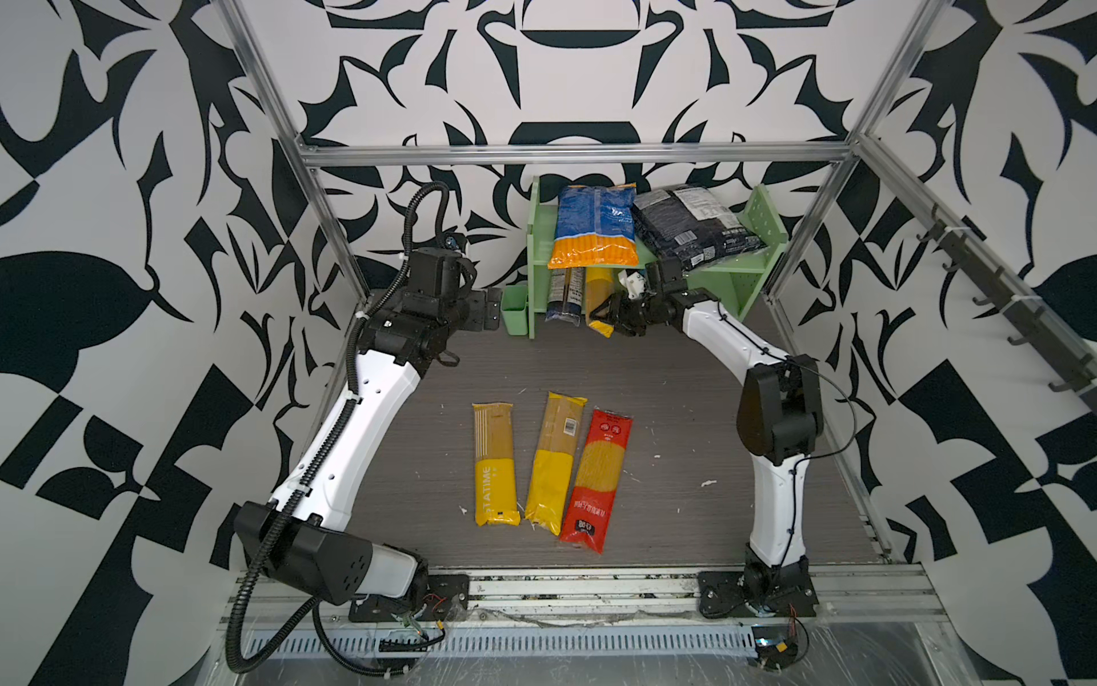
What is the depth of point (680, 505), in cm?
85.0
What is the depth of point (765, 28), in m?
0.783
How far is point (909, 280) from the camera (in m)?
0.816
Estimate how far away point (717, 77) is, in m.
0.850
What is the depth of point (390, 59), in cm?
82.1
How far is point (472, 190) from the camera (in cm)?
103.8
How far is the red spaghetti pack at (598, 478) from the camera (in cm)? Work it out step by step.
Endpoints: (581, 544), (614, 411)
Actual span: about 28.2 cm
Span in pixels = sqrt((614 - 581)^2 + (544 - 411)^2) = 137 px
Focal length: about 430 px
Distance = focal length * actual span / span in pixels = 430 * 28.2 / 137 = 88.5 cm
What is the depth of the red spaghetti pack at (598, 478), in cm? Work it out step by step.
Endpoints: (577, 473), (619, 483)
Actual span: about 8.8 cm
Span in pixels = sqrt((619 - 577)^2 + (483 - 473)^2) = 43 px
Distance = focal length * actual span / span in pixels = 430 * 8.8 / 43 = 88.0 cm
